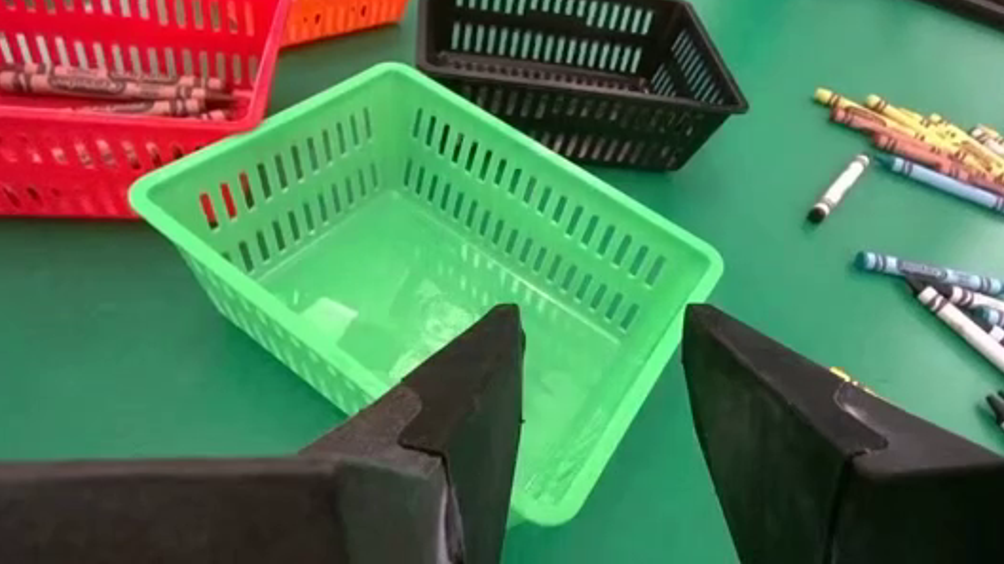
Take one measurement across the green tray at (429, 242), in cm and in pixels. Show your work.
True size ≈ 15.7 cm
Edges: (213, 145), (642, 404)
Size in the image = sqrt((642 - 213)^2 + (404 - 145)^2) = 501 px
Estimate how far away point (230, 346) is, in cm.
21.1
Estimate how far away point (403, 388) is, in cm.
7.4
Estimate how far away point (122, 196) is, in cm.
22.3
